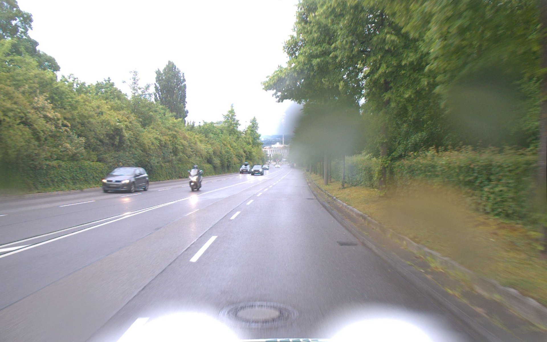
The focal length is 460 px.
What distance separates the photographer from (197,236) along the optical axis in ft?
34.2

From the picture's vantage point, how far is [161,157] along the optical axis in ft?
141

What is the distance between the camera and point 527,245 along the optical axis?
20.5 feet

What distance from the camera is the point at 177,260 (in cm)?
766

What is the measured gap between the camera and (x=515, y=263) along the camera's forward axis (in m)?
5.49

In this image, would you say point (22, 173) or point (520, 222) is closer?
point (520, 222)

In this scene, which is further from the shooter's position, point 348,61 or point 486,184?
point 348,61

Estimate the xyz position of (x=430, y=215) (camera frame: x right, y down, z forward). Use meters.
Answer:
(3.32, 0.97, 10.04)

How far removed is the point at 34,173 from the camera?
22191mm

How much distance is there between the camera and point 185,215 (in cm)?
1460

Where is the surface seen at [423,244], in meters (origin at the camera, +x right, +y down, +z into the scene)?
(2.38, 1.20, 7.52)

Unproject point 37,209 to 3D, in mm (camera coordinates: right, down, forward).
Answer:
(-8316, 1365, 15899)

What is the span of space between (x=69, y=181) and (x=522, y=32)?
24.0 metres

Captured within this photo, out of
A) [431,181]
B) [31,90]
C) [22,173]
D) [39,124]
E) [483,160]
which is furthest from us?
[31,90]

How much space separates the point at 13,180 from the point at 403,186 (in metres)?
16.7

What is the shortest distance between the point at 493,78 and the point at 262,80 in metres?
10.9

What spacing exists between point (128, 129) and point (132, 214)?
2145cm

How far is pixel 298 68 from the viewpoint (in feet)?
49.2

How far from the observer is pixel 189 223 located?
12.8 metres

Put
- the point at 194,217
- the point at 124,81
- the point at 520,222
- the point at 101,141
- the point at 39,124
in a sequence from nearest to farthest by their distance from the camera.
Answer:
the point at 520,222 < the point at 194,217 < the point at 39,124 < the point at 101,141 < the point at 124,81

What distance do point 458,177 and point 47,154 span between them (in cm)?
2070

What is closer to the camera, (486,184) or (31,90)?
(486,184)

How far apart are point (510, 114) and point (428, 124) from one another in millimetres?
6779
